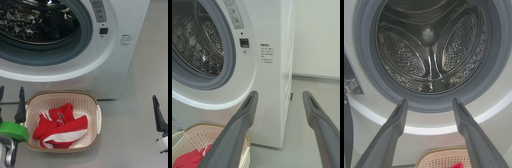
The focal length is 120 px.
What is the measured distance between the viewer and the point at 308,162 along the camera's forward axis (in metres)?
0.419

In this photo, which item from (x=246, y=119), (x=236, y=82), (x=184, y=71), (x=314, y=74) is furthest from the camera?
(x=314, y=74)

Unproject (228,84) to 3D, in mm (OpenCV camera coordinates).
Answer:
(-82, 0, 363)

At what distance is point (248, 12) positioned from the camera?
0.217 metres

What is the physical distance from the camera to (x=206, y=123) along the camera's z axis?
0.480 m

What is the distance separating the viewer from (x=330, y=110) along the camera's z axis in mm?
617

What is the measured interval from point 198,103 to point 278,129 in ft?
1.007

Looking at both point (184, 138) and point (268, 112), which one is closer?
point (268, 112)

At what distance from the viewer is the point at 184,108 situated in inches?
19.06

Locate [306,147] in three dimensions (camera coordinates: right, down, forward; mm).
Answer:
(214, 278, 465)

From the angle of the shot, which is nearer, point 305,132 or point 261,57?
point 261,57

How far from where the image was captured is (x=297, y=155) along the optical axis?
449 millimetres

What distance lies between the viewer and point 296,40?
0.744 meters

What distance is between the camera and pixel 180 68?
17.57 inches

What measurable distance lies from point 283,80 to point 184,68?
37.0 centimetres

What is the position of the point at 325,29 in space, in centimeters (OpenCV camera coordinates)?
(42.2, -34.0, 63.9)

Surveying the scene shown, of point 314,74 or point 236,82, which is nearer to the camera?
point 236,82

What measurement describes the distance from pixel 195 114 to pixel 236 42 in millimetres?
350

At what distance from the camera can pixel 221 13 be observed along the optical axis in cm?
25.1

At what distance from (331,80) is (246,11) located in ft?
3.031

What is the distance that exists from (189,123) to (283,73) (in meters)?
0.487

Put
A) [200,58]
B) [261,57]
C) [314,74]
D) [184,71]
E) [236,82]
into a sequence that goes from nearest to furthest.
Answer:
[261,57] → [236,82] → [184,71] → [200,58] → [314,74]

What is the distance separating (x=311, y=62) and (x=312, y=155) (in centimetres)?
60.7
